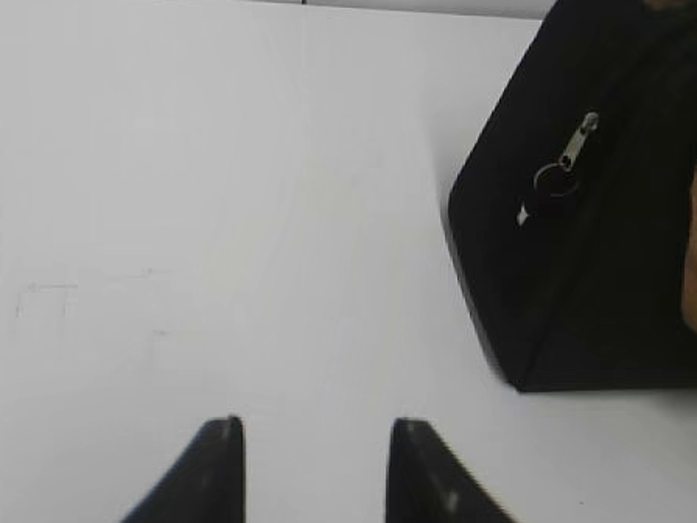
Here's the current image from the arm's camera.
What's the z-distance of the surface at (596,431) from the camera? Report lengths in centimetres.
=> I'd estimate 42.2 centimetres.
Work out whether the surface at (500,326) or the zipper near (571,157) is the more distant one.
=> The surface at (500,326), I'd say.
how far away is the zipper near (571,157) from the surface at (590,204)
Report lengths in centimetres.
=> Around 2.4 centimetres, point to point.
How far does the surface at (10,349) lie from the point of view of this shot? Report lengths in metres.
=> The camera is 0.410 metres from the surface at (10,349).
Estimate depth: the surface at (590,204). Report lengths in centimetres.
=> About 36.0 centimetres from the camera.
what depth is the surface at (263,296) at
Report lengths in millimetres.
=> It's 460 millimetres away.
